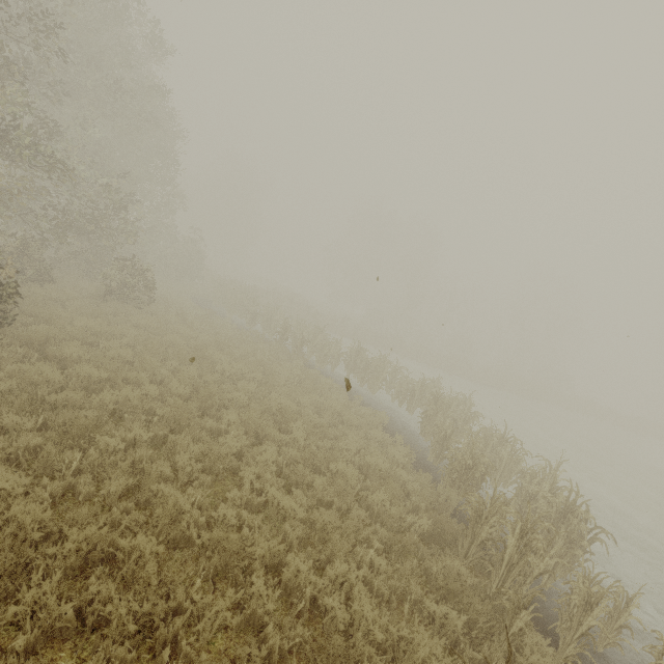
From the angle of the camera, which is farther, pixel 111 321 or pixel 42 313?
pixel 111 321

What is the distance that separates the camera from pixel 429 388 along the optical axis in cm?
1505

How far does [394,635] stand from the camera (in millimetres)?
4305

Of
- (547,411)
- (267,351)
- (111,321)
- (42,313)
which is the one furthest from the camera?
(547,411)

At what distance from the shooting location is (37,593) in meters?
3.53

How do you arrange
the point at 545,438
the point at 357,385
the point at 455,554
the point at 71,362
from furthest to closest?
the point at 545,438 > the point at 357,385 > the point at 71,362 > the point at 455,554

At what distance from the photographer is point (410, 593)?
5293mm

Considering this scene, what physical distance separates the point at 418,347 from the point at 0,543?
30724mm

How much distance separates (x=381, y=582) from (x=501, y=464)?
723cm

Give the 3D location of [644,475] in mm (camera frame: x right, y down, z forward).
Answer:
(19418, 8920, 20609)

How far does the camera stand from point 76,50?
13930 mm

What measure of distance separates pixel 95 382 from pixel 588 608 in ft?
33.0

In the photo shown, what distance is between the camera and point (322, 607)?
4.52 meters

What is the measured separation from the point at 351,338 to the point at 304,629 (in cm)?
2834

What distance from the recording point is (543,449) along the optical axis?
59.3 feet

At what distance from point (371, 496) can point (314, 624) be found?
2.58 m

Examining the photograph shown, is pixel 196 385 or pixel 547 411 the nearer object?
pixel 196 385

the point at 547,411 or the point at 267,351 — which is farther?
the point at 547,411

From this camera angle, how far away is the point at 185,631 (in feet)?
12.5

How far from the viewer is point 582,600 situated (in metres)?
5.18
